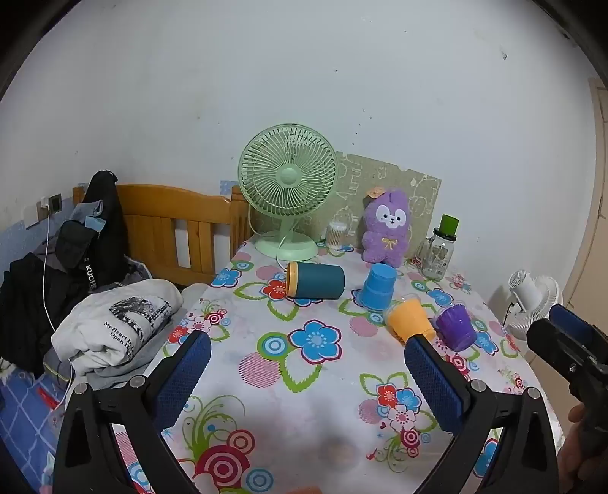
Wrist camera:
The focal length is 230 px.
The point at (337, 201) is at a depth of 691 millimetres.
As the crow flies, the point at (262, 409) to the point at (231, 232) is 577 millimetres.
The point at (231, 232) has a depth from the camera of 709 millimetres.
Of the point at (244, 425) and the point at (317, 245), the more remote from the camera is the point at (317, 245).
